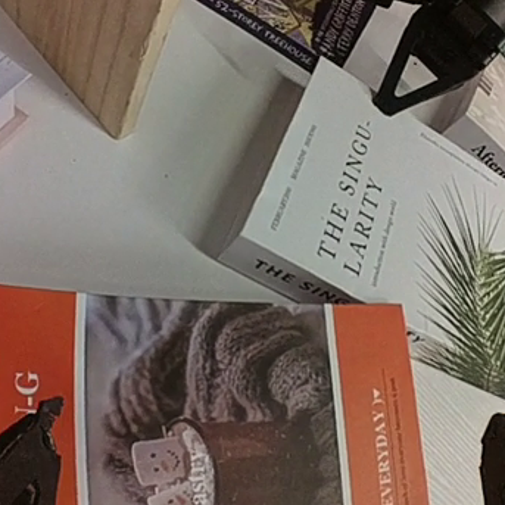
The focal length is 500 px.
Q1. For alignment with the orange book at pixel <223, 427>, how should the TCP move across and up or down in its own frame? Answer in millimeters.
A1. Left: 24mm, down: 106mm

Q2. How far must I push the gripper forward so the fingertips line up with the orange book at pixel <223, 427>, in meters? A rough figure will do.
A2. Roughly 0.09m

